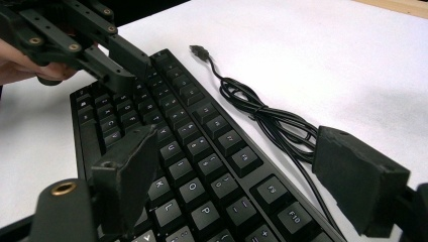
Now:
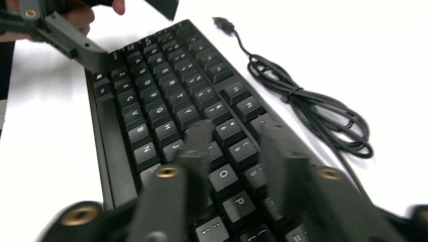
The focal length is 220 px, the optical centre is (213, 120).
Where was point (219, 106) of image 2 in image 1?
[191, 126]
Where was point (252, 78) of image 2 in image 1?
[224, 100]
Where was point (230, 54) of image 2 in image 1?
[204, 79]
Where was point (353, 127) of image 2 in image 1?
[311, 138]
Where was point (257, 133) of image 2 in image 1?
[224, 148]
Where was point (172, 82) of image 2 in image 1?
[149, 106]
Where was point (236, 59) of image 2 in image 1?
[210, 84]
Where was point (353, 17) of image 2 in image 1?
[314, 41]
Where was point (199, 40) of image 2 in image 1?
[175, 68]
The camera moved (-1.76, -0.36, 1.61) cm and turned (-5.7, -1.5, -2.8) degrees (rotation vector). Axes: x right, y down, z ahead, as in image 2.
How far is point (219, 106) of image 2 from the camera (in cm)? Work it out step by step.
In image 1: (191, 126)
Lens distortion: small
Corrected for the turn = (191, 126) rotated by (5.7, 1.5, 2.8) degrees = (197, 103)
Shift in x = 197 − 219 = -22 px
Pixels from centre = 197 − 213 = -16 px
Depth = (focal length × move right − pixels from centre × move ahead) / shift = (220 × (-1.76) − (-16) × 1.61) / (-22) = (-387.2 − (-25.76)) / (-22) = -361.44 / (-22) = 16.4 cm
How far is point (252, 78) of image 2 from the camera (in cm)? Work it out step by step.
In image 1: (224, 100)
Lens distortion: small
Corrected for the turn = (224, 100) rotated by (5.7, 1.5, 2.8) degrees = (232, 78)
Shift in x = 232 − 252 = -20 px
Pixels from centre = 232 − 213 = 19 px
Depth = (focal length × move right − pixels from centre × move ahead) / shift = (220 × (-1.76) − 19 × 1.61) / (-20) = (-387.2 − 30.59) / (-20) = -417.79 / (-20) = 20.9 cm
